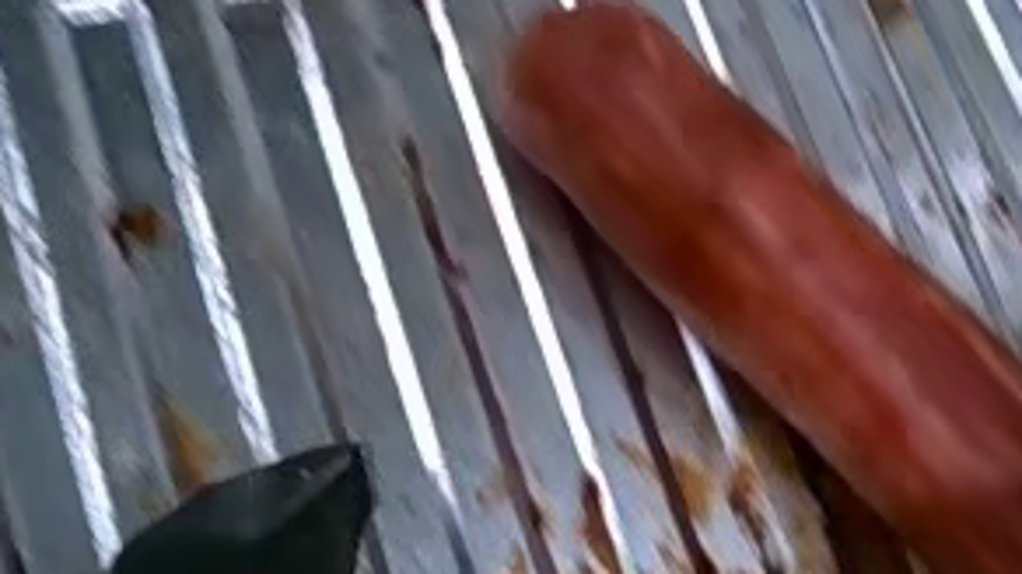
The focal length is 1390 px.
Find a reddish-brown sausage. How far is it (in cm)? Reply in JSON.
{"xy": [873, 362], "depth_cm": 12.0}
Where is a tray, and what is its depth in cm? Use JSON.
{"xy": [40, 176], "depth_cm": 11.4}
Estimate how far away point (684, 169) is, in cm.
12.1
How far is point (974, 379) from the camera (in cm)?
12.1
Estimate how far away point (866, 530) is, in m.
0.13
